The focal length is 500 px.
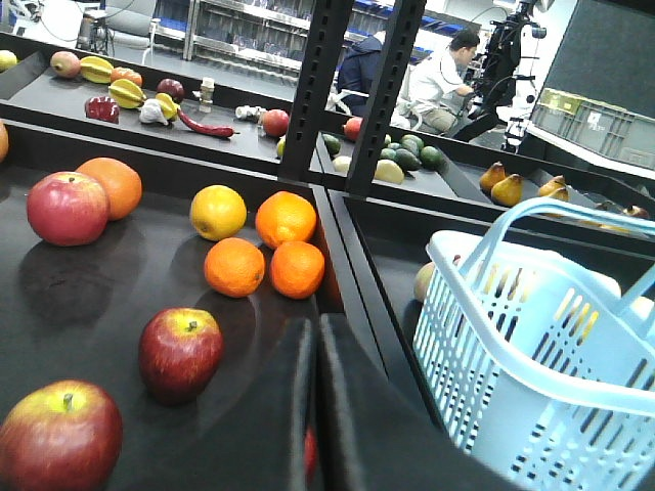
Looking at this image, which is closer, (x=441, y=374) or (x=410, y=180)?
(x=441, y=374)

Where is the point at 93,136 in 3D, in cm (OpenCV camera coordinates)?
(-41.1, -16.3, 94.1)

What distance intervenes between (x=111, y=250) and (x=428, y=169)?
1105mm

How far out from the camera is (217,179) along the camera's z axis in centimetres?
88.8

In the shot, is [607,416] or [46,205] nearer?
[607,416]

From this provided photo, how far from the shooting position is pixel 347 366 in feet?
0.303

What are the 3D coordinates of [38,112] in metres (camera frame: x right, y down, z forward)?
(-0.499, -0.203, 0.917)

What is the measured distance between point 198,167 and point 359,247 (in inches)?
13.26

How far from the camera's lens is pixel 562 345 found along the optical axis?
1.936ft

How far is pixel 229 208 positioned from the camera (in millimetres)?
738

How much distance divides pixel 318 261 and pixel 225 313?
0.137m

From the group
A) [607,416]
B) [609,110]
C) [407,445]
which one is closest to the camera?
[407,445]

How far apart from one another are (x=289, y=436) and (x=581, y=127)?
9.520 feet

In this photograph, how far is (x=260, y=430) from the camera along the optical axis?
0.072 m

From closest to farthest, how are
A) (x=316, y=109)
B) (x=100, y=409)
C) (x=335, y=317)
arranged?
(x=335, y=317) < (x=100, y=409) < (x=316, y=109)

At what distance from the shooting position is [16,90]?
4.065 feet

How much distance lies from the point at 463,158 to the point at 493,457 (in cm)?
144.8

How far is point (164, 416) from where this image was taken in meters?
0.438

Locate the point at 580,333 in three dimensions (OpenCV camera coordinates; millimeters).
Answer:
(294, 121, 568)

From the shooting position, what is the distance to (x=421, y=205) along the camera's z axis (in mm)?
1041

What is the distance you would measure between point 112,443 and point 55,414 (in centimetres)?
4.0

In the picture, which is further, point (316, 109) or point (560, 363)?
point (316, 109)

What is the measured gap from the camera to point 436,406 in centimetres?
51.8
